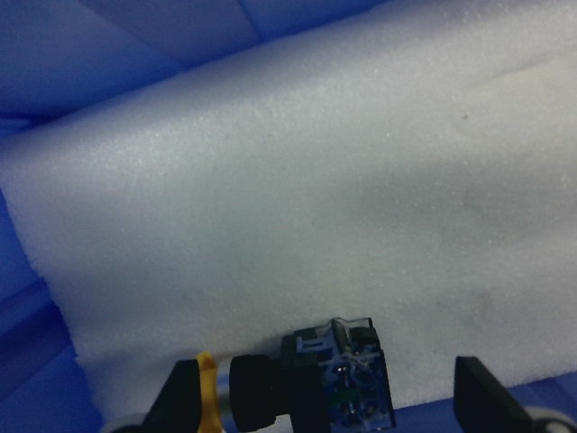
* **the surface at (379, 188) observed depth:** 17.2 cm
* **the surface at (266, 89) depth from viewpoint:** 16.6 cm
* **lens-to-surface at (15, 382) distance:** 16.0 cm
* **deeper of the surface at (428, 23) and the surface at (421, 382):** the surface at (421, 382)
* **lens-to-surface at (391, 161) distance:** 17.0 cm
